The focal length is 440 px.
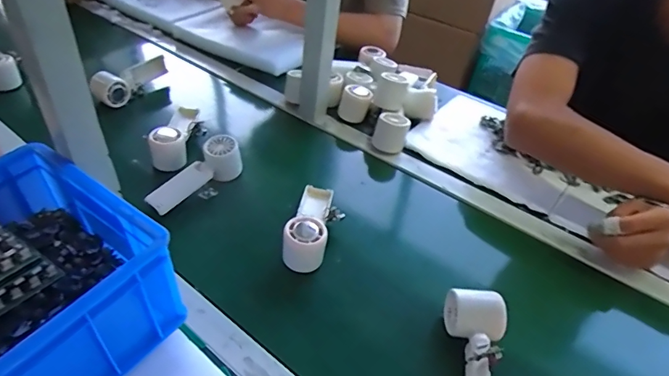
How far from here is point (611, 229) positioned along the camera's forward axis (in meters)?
0.61

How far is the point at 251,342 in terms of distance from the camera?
491mm

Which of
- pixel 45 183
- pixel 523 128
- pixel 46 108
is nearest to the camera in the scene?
pixel 46 108

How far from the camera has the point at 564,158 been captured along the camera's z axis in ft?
2.28

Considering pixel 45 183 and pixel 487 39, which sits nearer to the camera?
pixel 45 183

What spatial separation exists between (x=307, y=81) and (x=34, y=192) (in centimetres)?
49.0

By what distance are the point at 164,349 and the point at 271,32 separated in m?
0.86

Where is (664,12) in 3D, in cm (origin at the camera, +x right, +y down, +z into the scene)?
(51.0, -27.2, 74.8)

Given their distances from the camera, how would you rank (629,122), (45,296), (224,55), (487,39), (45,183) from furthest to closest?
(487,39) → (224,55) → (629,122) → (45,183) → (45,296)

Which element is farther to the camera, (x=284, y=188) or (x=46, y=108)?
(x=284, y=188)

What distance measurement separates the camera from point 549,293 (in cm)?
83.1

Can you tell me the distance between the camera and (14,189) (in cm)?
48.4

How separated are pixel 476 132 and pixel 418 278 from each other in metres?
0.39

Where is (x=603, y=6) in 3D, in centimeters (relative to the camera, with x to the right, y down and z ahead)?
(42.7, -29.1, 76.1)

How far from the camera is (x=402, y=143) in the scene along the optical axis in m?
0.81

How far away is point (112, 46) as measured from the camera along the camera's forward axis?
138.4 centimetres

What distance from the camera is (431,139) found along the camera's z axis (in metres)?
0.85

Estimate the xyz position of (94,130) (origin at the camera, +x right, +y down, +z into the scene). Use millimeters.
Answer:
(-278, -66, 481)

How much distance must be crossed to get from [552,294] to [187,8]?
111.5 cm

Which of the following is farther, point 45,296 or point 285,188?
point 285,188

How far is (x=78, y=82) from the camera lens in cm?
43.2

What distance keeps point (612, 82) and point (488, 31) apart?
1884 mm

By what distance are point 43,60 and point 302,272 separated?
1.245 feet
